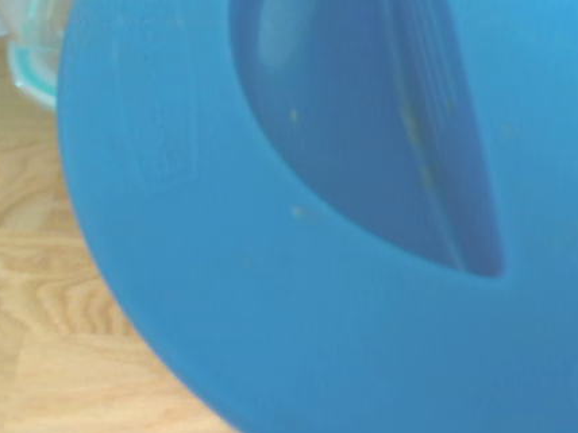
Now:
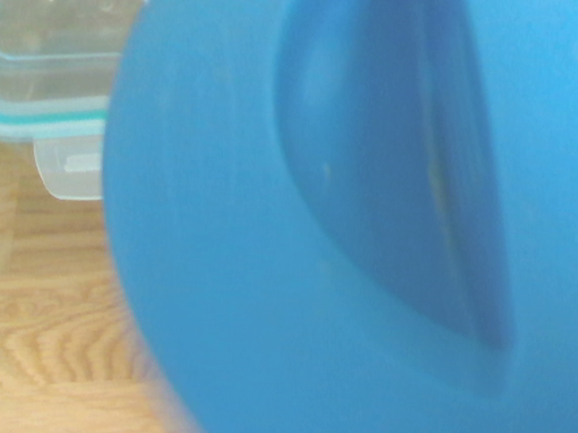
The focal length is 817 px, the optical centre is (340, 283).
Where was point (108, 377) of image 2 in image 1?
[125, 333]
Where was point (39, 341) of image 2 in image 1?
[67, 294]
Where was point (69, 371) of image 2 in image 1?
[91, 324]
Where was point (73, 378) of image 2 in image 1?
[94, 331]
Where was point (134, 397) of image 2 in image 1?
[146, 354]
